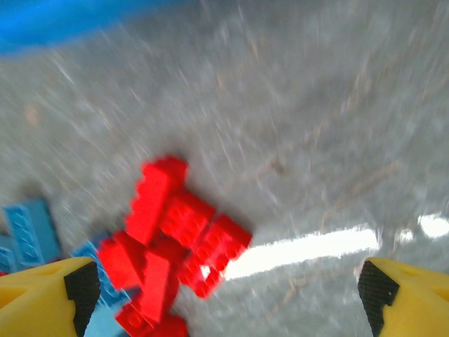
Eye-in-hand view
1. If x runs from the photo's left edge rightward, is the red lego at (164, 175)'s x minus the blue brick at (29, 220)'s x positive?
yes
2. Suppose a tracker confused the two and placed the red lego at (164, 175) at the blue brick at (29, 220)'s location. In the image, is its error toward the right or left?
left
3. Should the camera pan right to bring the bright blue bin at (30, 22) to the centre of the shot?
no
